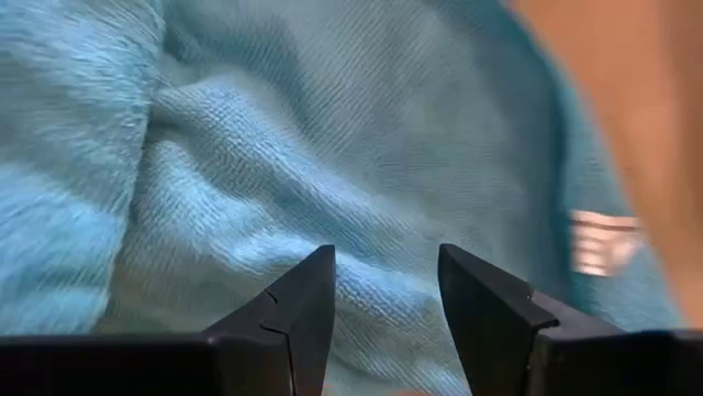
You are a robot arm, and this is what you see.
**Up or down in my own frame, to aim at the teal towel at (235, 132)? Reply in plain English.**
It's up.

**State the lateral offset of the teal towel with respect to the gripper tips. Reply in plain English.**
Should be 0.05 m to the left.

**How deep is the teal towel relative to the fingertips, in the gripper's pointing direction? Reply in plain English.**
Something like 0.02 m.

